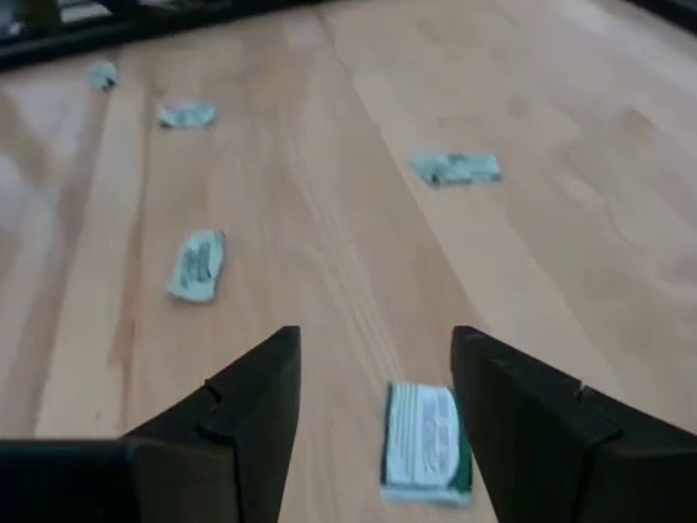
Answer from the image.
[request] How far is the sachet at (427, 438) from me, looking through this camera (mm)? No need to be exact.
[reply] 206 mm
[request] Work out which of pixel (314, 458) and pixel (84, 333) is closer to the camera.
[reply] pixel (314, 458)
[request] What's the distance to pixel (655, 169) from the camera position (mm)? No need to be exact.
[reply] 315 mm
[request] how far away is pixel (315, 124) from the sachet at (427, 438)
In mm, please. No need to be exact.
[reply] 276 mm
